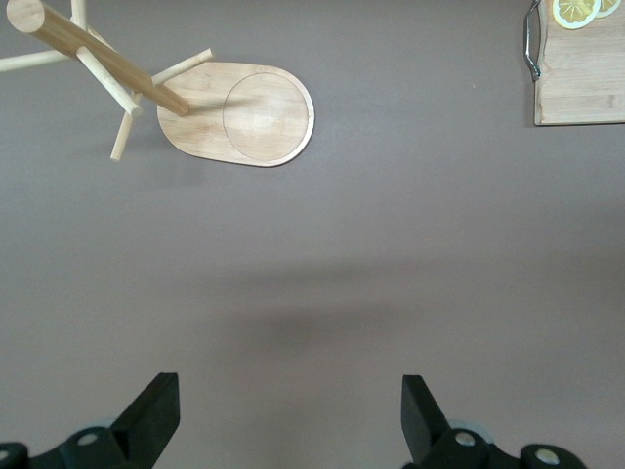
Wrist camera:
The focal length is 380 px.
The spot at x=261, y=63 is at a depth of 52.6 cm.
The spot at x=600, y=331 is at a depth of 57.5 cm.
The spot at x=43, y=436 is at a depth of 60.1 cm.
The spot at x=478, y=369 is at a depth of 58.3 cm.
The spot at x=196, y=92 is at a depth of 52.6 cm.
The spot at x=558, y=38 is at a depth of 50.3 cm.
